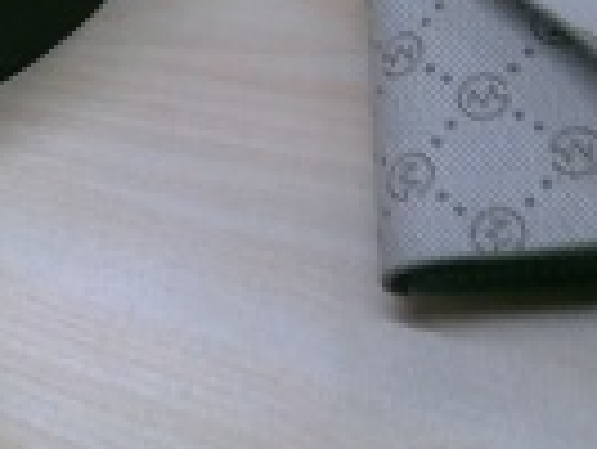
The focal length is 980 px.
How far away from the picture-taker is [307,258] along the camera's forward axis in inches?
7.28

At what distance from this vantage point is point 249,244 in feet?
0.618

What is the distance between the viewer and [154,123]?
203mm

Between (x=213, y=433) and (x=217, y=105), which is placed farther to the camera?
(x=217, y=105)

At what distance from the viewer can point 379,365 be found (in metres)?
0.174

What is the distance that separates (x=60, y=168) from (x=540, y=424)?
0.107 m

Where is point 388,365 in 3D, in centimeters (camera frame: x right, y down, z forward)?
(1.5, 2.5, 17.4)

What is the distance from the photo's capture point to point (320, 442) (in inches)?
6.70

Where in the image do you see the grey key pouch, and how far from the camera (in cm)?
(558, 24), 16.4 cm

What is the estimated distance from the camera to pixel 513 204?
0.530 ft

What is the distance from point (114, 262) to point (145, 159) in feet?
0.076

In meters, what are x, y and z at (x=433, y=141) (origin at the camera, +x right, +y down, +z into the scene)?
(0.022, -0.014, 0.168)

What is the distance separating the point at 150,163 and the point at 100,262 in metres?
0.023

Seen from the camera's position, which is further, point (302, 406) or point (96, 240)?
point (96, 240)

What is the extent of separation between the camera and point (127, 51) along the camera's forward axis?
21.3 centimetres

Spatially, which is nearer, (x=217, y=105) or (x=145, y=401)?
(x=145, y=401)

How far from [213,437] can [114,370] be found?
0.077 feet

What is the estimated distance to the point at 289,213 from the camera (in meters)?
0.189
